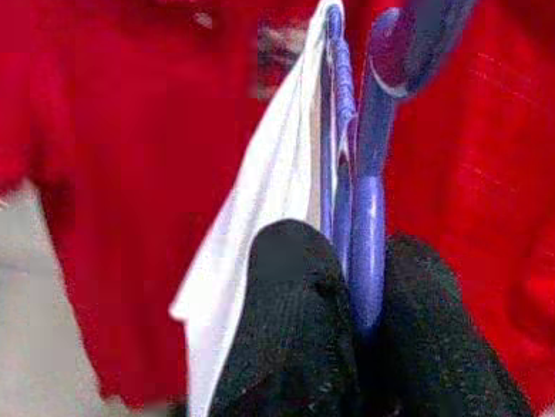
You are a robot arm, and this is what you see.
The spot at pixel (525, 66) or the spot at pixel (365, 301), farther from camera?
The spot at pixel (525, 66)

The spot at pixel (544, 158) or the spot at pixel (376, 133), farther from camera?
The spot at pixel (544, 158)

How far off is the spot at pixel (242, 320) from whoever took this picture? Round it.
7 centimetres

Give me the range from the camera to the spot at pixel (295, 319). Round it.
7 centimetres

